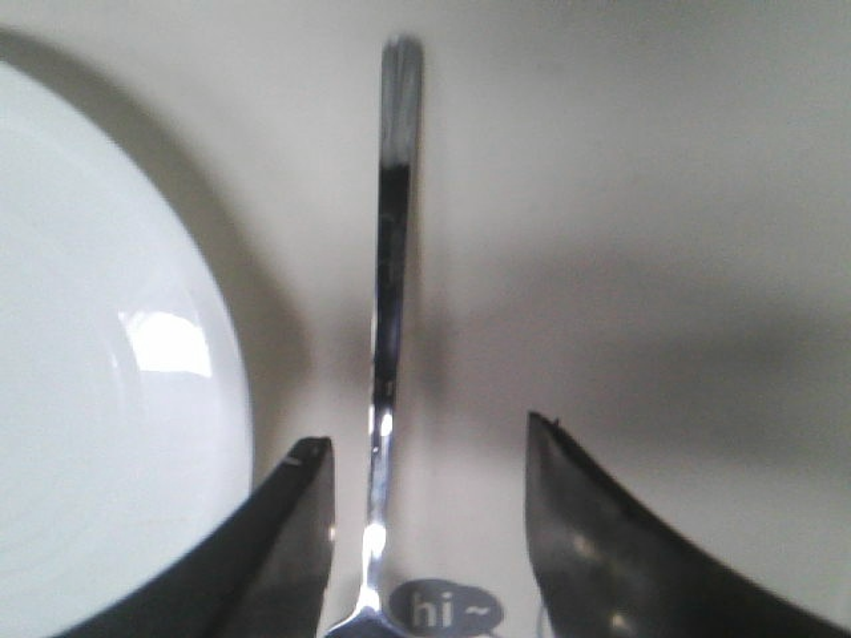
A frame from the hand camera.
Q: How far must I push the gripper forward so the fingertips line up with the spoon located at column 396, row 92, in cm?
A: 6.9 cm
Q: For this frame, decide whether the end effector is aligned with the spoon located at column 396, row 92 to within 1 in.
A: no
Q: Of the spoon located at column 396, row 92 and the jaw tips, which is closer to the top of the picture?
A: the spoon located at column 396, row 92
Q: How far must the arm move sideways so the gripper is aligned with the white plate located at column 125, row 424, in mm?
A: left by 82 mm
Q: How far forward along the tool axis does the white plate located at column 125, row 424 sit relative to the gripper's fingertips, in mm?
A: 54 mm
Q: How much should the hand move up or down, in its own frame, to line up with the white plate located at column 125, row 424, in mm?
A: down by 20 mm
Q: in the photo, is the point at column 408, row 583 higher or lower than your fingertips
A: lower
